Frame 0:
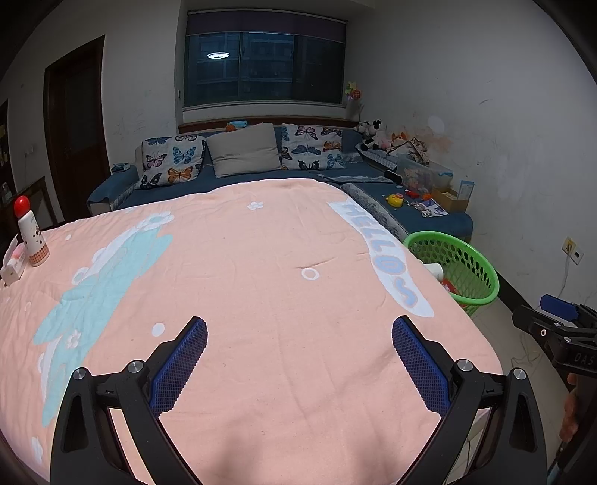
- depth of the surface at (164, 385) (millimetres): 62
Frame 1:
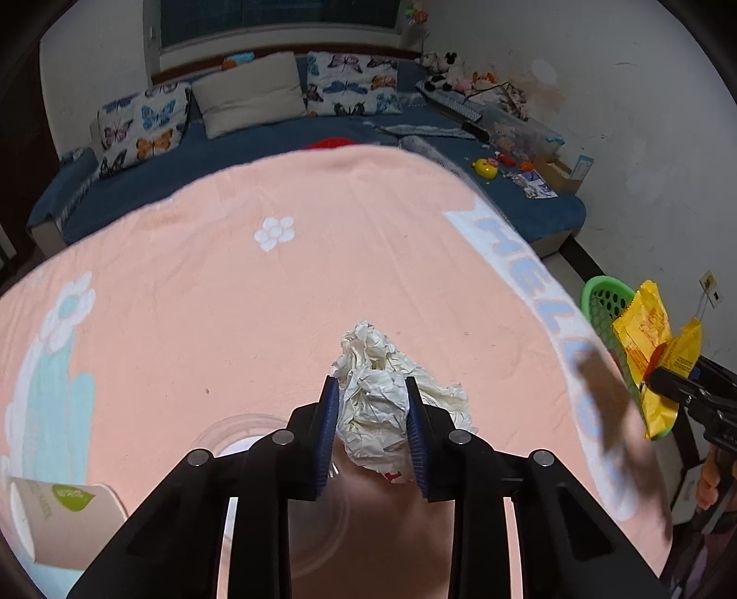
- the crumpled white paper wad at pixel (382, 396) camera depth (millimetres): 114
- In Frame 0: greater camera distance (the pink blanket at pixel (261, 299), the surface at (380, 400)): pink blanket at pixel (261, 299)
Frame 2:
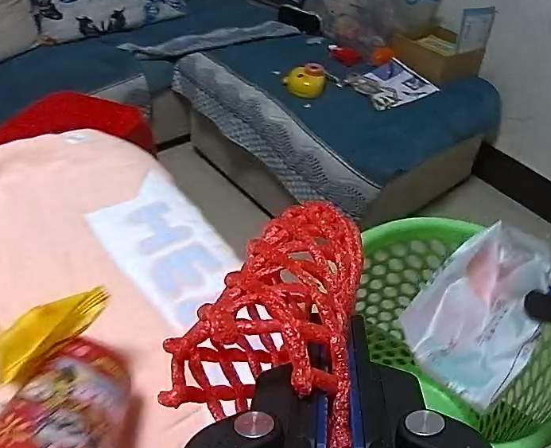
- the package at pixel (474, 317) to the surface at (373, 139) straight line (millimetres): 932
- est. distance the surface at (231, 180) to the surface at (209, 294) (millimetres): 1227
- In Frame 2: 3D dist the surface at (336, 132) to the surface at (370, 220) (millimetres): 246
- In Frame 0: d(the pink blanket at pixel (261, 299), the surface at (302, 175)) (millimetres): 1641
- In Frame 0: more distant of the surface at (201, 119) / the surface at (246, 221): surface at (201, 119)
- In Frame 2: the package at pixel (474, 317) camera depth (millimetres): 293
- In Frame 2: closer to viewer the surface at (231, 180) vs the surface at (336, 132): surface at (336, 132)
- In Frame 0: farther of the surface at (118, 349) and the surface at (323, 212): surface at (323, 212)
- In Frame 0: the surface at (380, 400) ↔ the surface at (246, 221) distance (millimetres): 411
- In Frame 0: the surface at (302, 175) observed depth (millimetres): 1789
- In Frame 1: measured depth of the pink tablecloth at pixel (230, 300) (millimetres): 200
